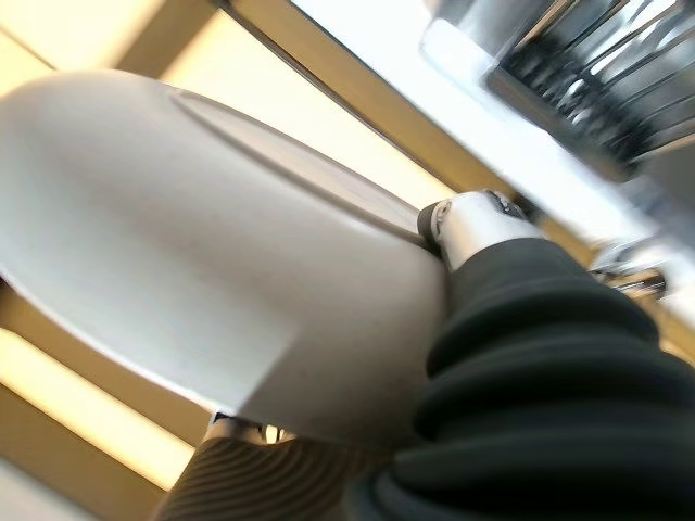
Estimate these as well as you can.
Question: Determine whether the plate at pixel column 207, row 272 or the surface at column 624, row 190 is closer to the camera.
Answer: Measured from the camera, the closer of the plate at pixel column 207, row 272 and the surface at column 624, row 190 is the plate at pixel column 207, row 272.

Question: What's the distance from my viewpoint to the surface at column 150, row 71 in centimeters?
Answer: The surface at column 150, row 71 appears at a camera distance of 43.6 centimetres.

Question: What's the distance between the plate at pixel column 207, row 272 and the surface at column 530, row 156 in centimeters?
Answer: The distance separating the plate at pixel column 207, row 272 and the surface at column 530, row 156 is roughly 48.2 centimetres.

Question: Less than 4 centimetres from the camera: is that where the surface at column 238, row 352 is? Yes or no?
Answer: no

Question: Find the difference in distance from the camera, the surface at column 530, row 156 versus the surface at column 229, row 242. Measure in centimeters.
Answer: The surface at column 530, row 156 is farther from the camera than the surface at column 229, row 242 by 36.9 centimetres.

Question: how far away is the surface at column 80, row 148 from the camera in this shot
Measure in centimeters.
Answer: The surface at column 80, row 148 has a depth from the camera of 6.6 centimetres.

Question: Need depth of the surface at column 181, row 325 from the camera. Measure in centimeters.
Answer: The distance from the camera to the surface at column 181, row 325 comes out to 6.4 centimetres.

